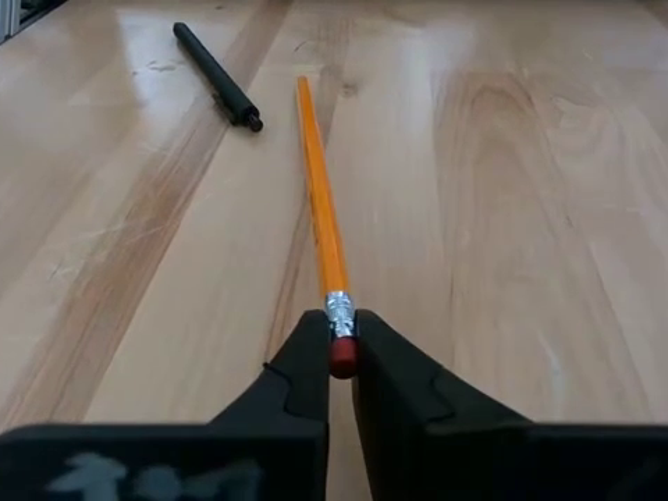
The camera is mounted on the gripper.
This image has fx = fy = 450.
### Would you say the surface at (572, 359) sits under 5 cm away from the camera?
no

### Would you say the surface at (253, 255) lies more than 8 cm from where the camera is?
yes

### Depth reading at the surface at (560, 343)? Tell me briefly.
The z-distance from the camera to the surface at (560, 343) is 13.0 cm.

